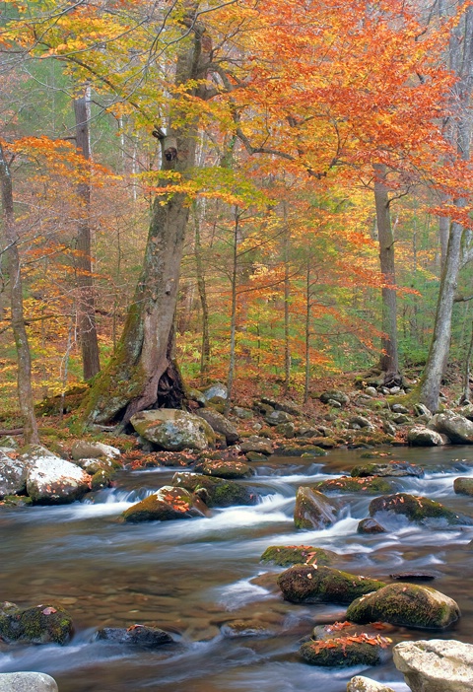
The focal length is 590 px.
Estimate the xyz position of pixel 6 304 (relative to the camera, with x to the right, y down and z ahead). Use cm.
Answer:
(-709, -129, 1827)

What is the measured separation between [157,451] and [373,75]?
27.1ft

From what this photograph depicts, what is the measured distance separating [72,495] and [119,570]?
312cm

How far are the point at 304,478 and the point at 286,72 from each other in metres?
7.24

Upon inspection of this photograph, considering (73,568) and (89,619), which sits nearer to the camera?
(89,619)

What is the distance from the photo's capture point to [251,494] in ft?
28.5

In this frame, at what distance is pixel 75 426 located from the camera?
1272 cm

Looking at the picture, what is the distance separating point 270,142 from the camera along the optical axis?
12.0 metres

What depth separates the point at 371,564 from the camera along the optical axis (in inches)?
228

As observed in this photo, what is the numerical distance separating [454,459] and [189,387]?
6447 millimetres

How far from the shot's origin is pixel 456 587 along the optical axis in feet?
16.8

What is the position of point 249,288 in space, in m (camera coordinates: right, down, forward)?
(0.35, -1.51, 15.49)

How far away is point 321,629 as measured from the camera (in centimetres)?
418

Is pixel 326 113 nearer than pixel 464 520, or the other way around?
pixel 464 520

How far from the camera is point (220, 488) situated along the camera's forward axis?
27.8ft

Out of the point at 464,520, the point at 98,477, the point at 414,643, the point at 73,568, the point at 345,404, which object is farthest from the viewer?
the point at 345,404

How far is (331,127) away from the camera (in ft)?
37.7

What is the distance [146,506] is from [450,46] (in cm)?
1550

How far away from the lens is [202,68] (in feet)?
40.5

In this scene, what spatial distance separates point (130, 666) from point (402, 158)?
9.98 m

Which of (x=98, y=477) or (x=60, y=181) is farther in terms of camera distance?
(x=60, y=181)

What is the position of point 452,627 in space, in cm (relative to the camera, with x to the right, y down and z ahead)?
(156, 203, 428)

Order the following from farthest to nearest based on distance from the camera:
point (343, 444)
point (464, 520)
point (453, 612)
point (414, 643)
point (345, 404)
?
point (345, 404) > point (343, 444) > point (464, 520) > point (453, 612) > point (414, 643)
